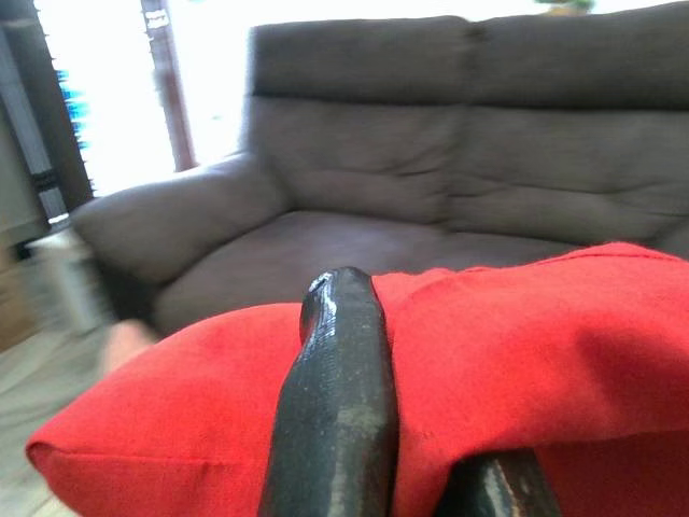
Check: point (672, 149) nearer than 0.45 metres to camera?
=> No
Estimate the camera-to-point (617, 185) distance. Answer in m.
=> 0.915 metres
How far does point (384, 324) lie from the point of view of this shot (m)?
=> 0.067 metres
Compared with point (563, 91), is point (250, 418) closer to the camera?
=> Yes
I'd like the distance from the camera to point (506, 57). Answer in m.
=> 0.963 metres
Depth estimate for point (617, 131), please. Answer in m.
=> 0.913 metres
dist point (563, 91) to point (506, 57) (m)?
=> 0.144 metres
